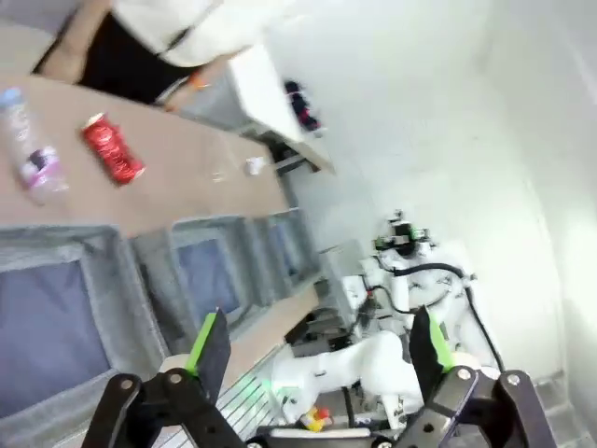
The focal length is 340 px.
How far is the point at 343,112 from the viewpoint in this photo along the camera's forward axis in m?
3.73

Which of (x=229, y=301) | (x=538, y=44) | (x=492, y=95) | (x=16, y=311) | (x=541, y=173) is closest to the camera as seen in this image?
(x=16, y=311)

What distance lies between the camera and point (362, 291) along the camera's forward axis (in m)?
2.13

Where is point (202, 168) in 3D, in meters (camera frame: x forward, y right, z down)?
(0.774, -0.237, -0.145)

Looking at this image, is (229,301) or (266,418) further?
(266,418)

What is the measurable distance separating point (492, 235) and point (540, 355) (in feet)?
5.51

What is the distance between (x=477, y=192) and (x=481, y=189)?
6.3cm

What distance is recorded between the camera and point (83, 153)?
45.0cm

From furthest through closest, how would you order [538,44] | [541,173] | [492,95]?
[492,95] → [541,173] → [538,44]

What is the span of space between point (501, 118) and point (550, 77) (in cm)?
139.1

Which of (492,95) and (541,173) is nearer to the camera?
(541,173)

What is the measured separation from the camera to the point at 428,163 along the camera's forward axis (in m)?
3.49

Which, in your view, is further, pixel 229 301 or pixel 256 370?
pixel 256 370

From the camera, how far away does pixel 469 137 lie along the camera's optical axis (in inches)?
130.72

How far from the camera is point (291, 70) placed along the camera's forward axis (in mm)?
2713

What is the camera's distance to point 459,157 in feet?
11.10

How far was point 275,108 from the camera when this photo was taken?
1527mm

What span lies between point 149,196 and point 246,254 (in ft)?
0.84

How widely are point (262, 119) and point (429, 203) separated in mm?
2706

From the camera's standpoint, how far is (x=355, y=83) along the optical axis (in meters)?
3.25

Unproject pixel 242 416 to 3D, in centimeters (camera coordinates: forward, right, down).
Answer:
(80.6, -16.0, 50.4)

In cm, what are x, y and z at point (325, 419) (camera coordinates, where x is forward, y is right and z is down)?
(103.6, 7.7, 65.3)

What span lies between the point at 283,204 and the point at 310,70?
2092 mm
